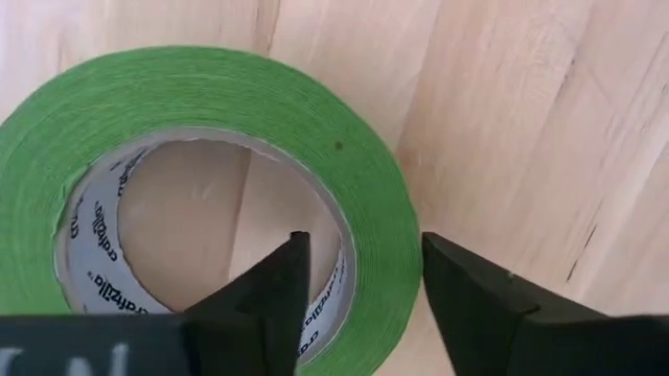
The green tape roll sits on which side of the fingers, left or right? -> left
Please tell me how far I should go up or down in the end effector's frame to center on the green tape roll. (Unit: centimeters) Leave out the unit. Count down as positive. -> -5.0
